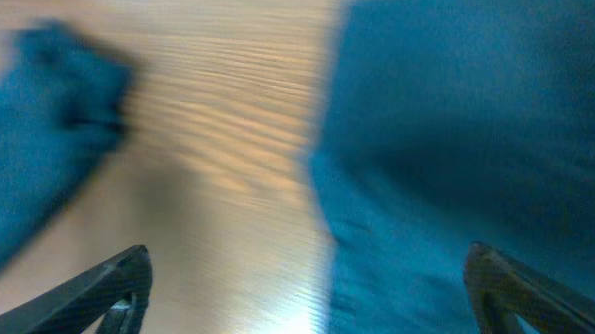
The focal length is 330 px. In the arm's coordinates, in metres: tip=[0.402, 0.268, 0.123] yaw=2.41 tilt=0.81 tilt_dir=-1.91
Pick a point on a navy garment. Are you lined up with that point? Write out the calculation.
Navy garment: at (53, 102)
Where the gripper would land if lowered vertically: (379, 263)
Gap right in the image ≈ -0.295 m
Gap up in the image ≈ 0.144 m
Image right, in the arm's axes = (cos(yaw), sin(yaw)) = (cos(2.41), sin(2.41)) = (-0.744, 0.668)
Image up, in the arm's axes = (-sin(yaw), cos(yaw)) = (-0.668, -0.744)
Move = gap right · image right + gap up · image up = -0.295 · (-0.744, 0.668) + 0.144 · (-0.668, -0.744) = (0.123, -0.304) m
Target = tip + move = (0.402, 0.268) + (0.123, -0.304) = (0.525, -0.036) m
Distance to move = √(0.123² + (-0.304)²) = 0.328 m
Lined up (within 0.02 m)? 0.328 ≥ 0.02, so no
